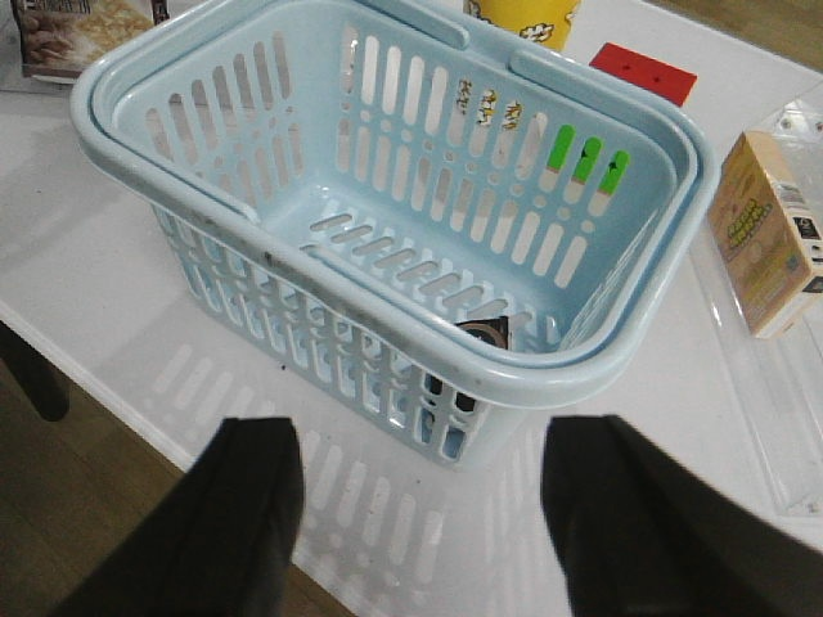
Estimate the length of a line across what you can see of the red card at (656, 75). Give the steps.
Actual size ≈ 8.5 cm
Opposite edges: (601, 50), (690, 91)
Size in the image = √((690 - 601)² + (91 - 50)²) = 98 px
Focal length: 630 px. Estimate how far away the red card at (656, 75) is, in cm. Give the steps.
Distance from the camera = focal length × actual size / size in the image = 630 × 8.5 / 98 = 54.6 cm
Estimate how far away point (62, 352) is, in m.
0.447
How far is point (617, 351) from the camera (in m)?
0.264
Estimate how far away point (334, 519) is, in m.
0.395
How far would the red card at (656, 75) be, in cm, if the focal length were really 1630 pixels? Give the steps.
Distance from the camera = focal length × actual size / size in the image = 1630 × 8.5 / 98 = 141.4 cm
